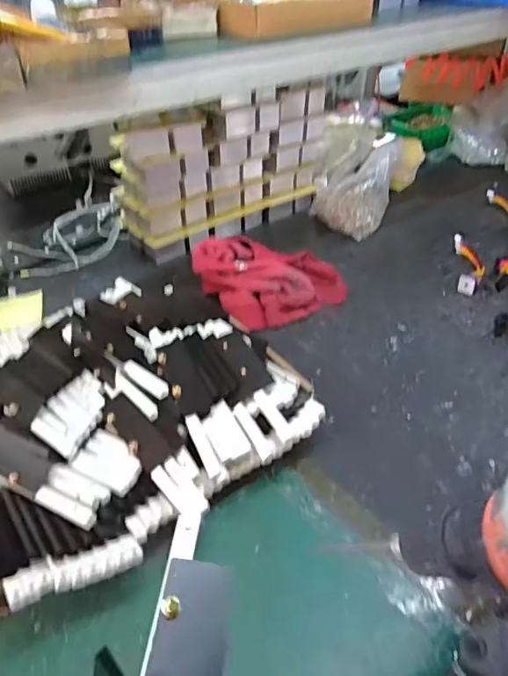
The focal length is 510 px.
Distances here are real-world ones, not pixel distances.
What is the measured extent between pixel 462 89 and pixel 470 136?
13.6 cm

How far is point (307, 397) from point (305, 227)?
64.7 cm

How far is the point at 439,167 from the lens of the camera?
1.561 meters

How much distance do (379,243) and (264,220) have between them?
0.267 m

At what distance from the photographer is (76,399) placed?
2.037 feet

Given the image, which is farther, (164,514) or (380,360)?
(380,360)

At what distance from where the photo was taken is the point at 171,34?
0.825 metres

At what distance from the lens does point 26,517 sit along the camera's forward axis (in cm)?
50.4

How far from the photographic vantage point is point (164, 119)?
910mm

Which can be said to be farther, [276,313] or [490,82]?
[490,82]

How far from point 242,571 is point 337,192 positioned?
2.748ft

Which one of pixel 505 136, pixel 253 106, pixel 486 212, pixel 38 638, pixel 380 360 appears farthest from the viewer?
pixel 505 136

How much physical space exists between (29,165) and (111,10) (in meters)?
0.467

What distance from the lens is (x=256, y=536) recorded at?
21.76 inches

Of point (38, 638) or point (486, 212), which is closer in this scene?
point (38, 638)

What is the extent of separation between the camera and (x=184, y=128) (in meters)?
0.910

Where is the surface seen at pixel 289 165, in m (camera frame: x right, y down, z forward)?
(0.081, -0.395, 1.157)

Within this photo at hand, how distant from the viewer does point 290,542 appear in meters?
0.546

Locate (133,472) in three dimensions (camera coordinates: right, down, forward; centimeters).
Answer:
(-13.1, 14.6, 54.7)

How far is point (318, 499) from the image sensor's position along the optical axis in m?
0.587

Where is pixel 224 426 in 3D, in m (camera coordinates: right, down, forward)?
(-0.035, 0.104, 0.593)

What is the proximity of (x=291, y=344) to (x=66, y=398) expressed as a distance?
13.97 inches

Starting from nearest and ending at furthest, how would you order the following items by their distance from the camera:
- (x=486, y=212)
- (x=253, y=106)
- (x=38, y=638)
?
(x=38, y=638)
(x=253, y=106)
(x=486, y=212)
